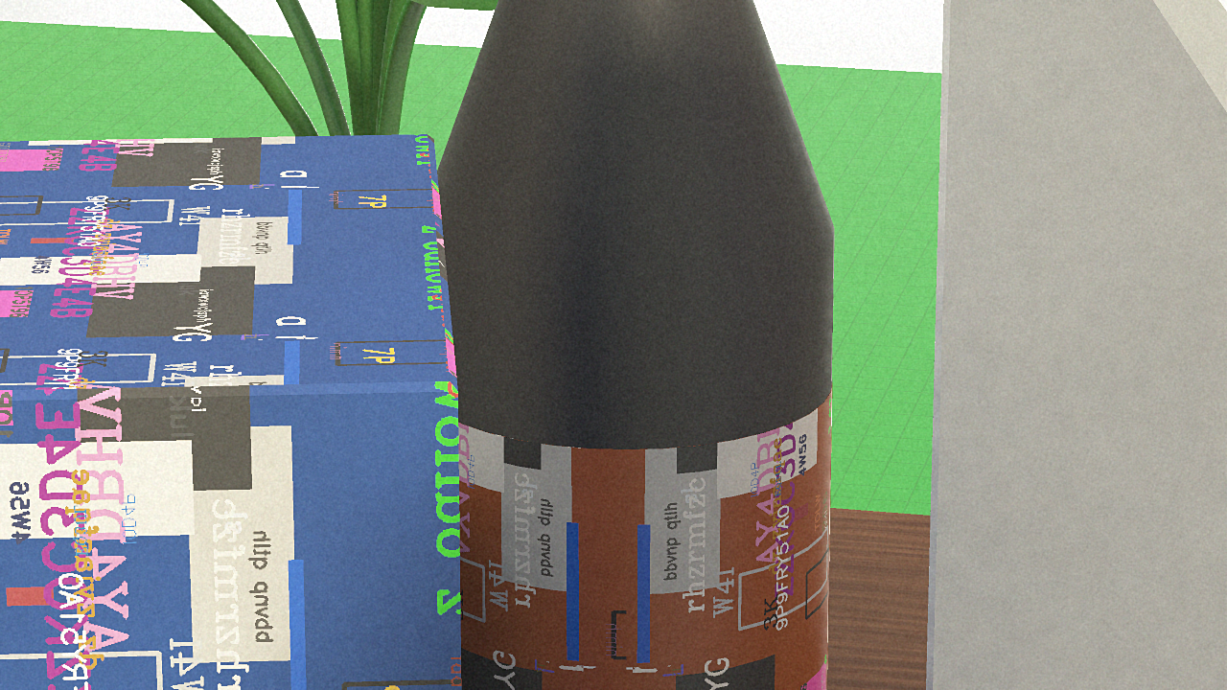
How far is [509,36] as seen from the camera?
59.1cm

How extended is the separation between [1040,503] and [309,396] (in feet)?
0.362

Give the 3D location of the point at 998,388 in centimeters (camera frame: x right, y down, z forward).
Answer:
(4.4, 0.5, 48.5)

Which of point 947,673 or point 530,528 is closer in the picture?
point 947,673

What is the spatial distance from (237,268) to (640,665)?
0.165 metres

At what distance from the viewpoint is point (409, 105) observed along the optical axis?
4858 mm

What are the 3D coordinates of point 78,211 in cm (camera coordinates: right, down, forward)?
(-5.9, -1.5, 47.0)

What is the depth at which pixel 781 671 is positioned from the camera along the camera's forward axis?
610mm

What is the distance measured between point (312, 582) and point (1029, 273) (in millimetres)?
103

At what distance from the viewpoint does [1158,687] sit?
0.497 metres

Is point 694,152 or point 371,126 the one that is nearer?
point 694,152

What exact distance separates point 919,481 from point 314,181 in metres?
3.208

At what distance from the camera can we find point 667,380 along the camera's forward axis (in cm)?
58.7

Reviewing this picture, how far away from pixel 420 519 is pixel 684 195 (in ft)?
0.566

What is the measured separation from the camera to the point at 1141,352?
484 millimetres

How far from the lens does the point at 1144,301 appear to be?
482mm

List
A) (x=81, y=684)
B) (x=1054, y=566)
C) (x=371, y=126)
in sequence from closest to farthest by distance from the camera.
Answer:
(x=81, y=684), (x=1054, y=566), (x=371, y=126)

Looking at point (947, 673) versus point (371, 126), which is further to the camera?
point (371, 126)

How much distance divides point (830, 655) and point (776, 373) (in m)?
0.232

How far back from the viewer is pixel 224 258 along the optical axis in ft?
1.486

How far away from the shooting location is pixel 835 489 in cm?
365.4

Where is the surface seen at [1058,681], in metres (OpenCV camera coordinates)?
(0.052, 0.039, 0.496)

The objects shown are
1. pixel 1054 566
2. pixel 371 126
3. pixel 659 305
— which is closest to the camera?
pixel 1054 566
